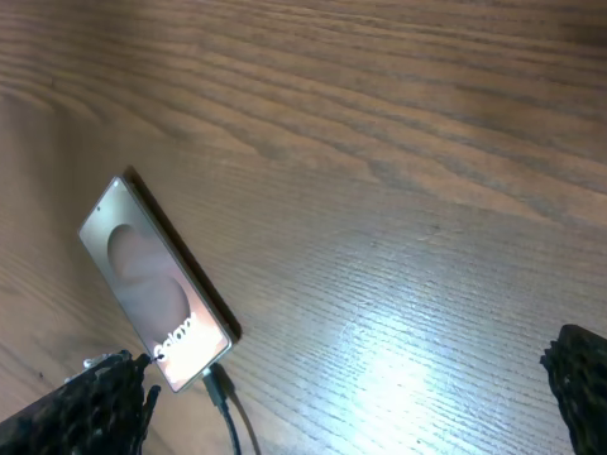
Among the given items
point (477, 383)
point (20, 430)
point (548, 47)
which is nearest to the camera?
point (20, 430)

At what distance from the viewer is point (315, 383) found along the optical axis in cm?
27.3

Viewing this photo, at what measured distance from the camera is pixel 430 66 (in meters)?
0.229

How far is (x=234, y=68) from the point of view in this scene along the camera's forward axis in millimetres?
290

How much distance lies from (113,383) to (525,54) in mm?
231

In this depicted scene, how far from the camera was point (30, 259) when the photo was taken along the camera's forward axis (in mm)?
408

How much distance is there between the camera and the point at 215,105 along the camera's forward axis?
299 mm

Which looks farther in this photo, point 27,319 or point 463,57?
point 27,319

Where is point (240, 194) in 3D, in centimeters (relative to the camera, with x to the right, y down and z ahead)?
(-4.3, -2.4, 29.2)

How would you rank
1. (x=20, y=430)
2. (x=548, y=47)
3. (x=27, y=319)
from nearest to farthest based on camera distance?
(x=20, y=430) → (x=548, y=47) → (x=27, y=319)

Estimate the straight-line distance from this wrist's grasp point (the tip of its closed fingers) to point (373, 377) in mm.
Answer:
174

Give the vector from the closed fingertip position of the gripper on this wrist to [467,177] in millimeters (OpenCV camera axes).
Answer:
(85, -62, 128)

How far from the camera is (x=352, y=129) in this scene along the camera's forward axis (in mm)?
252

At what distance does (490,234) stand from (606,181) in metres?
0.061

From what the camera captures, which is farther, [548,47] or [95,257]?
[95,257]

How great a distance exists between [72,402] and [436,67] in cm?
22.7

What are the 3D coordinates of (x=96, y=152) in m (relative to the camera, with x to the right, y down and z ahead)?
(-0.174, -0.064, 0.358)

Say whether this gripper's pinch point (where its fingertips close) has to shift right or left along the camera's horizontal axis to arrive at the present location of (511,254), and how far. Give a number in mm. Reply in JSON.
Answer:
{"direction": "right", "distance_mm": 106}

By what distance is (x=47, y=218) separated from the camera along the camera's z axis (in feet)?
1.287

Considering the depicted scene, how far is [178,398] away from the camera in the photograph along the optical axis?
0.330 meters

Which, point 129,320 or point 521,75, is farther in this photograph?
point 129,320

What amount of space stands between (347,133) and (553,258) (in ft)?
0.447

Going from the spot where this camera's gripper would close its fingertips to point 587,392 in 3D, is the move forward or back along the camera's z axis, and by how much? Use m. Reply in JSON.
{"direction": "back", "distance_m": 0.018}

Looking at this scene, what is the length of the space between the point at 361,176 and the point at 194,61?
157 mm

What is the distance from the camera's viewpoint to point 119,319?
0.356 meters

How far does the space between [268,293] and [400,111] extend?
0.484 ft

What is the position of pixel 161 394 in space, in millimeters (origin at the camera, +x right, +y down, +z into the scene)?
(-114, 135, 339)
